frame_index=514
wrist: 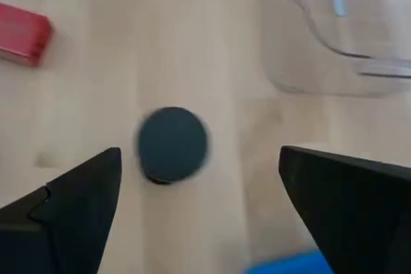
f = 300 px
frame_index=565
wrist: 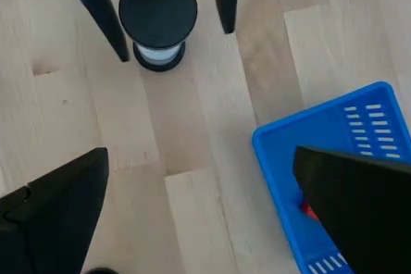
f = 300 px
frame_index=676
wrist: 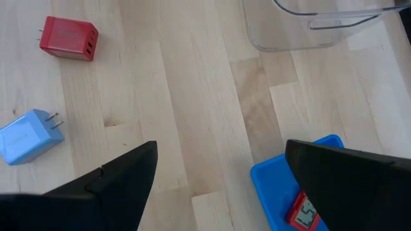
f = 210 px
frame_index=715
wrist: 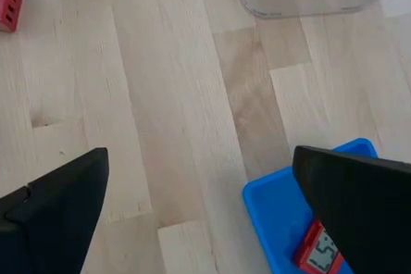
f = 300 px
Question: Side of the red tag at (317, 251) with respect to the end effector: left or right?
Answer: right

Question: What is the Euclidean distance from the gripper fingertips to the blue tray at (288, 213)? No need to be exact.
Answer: 8 inches

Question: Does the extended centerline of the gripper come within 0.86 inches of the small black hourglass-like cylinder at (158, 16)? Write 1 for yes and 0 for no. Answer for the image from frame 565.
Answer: 0

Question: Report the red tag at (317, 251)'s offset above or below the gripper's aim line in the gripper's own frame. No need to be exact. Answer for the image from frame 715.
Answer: 6 inches down

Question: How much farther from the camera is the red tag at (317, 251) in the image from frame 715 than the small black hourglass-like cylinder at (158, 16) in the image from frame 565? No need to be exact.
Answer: 4 inches

